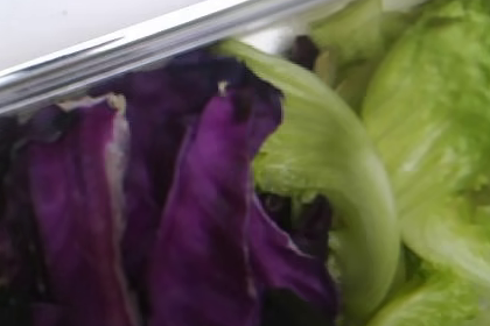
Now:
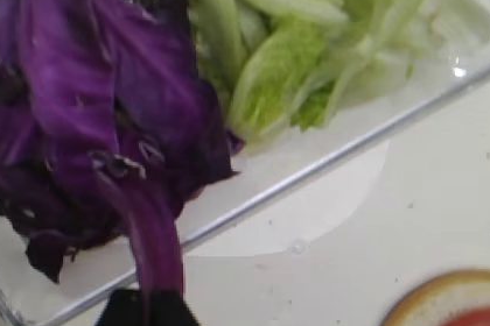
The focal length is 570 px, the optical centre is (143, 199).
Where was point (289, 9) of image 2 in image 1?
[451, 264]
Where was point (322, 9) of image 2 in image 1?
[489, 274]
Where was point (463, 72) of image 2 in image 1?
out of view
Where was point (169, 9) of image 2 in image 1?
[315, 240]
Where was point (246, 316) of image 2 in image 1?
out of view
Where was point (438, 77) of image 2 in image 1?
out of view
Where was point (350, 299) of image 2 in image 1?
out of view
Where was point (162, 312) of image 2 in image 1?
on the gripper
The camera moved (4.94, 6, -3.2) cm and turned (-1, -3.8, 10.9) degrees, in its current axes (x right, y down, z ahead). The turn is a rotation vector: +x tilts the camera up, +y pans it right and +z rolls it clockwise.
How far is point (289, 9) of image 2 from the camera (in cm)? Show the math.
Match in image 1: (451, 264)
Lens distortion: small
Corrected for the turn = (451, 264) rotated by (1, 3.8, -10.9) degrees = (507, 191)
Shift in x = 507 - 289 = 218 px
Pixels from centre = 507 - 143 = 364 px
Depth = (focal length * move right - pixels from centre * move ahead) / shift = (570 * 4.94 - 364 * (-3.2)) / 218 = (2815.8 - (-1164.8)) / 218 = 3980.6 / 218 = 18.3 cm
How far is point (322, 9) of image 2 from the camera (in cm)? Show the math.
Match in image 1: (489, 274)
Lens distortion: small
Corrected for the turn = (489, 274) rotated by (1, 3.8, -10.9) degrees = (550, 194)
Shift in x = 550 - 322 = 228 px
Pixels from centre = 550 - 143 = 407 px
Depth = (focal length * move right - pixels from centre * move ahead) / shift = (570 * 4.94 - 407 * (-3.2)) / 228 = (2815.8 - (-1302.4)) / 228 = 4118.2 / 228 = 18.1 cm
